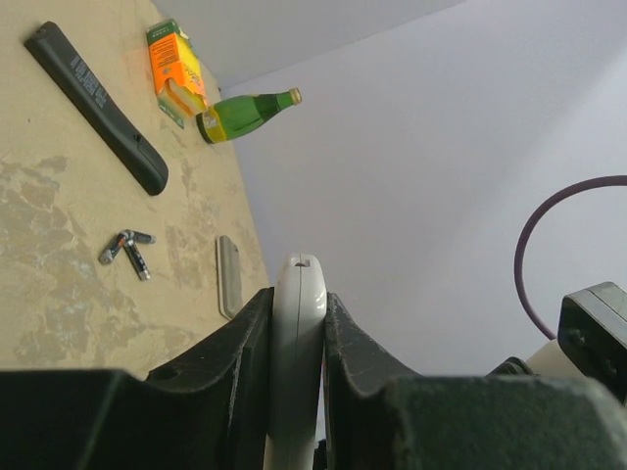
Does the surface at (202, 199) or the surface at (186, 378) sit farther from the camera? the surface at (202, 199)
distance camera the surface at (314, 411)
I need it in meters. 0.118 m
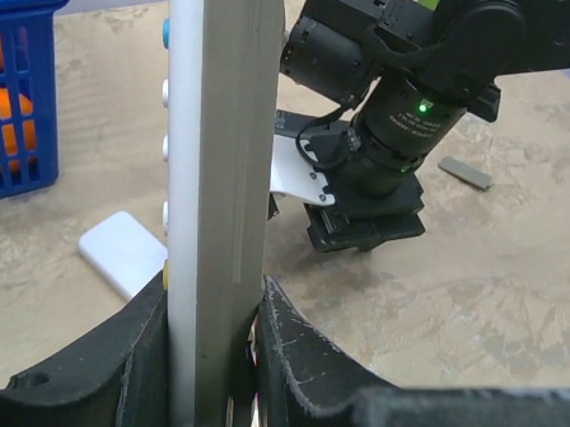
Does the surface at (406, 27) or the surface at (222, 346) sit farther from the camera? the surface at (406, 27)
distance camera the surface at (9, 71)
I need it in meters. 0.324 m
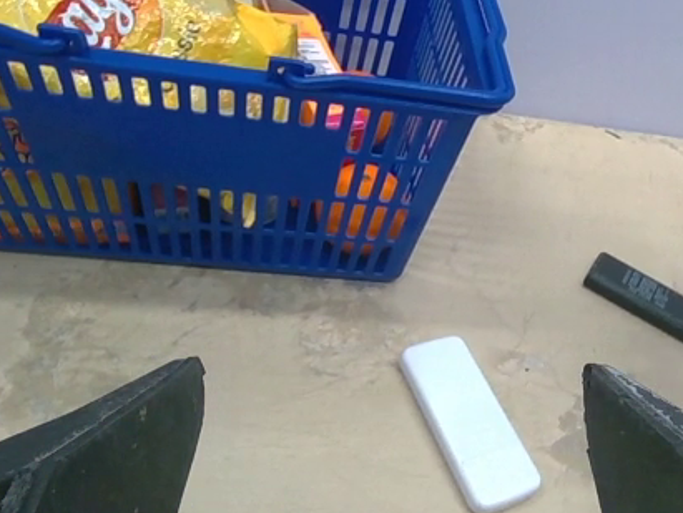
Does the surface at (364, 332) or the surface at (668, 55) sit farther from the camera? the surface at (668, 55)
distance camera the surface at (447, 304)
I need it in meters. 0.536 m
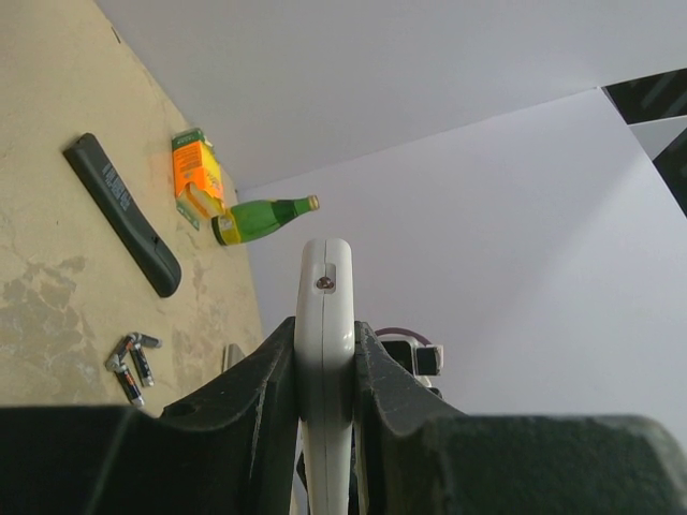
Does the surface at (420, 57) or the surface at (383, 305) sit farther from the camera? the surface at (383, 305)
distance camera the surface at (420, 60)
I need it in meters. 0.763 m
